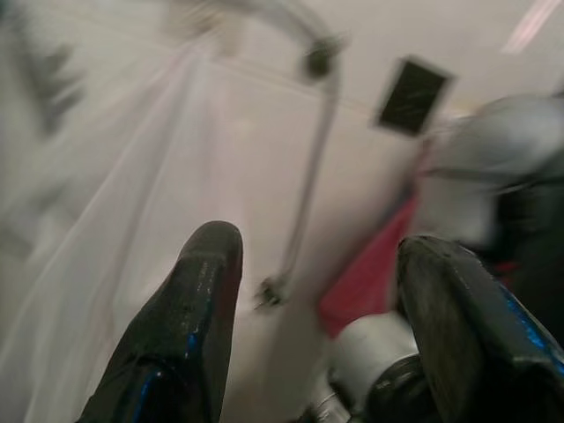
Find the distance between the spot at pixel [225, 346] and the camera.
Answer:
3.0 in.
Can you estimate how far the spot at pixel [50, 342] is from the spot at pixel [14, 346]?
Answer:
1.7 in.
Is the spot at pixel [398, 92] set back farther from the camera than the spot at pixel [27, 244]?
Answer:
Yes.
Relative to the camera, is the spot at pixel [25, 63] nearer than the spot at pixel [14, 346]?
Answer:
Yes.
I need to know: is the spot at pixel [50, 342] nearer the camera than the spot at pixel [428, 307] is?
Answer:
No.
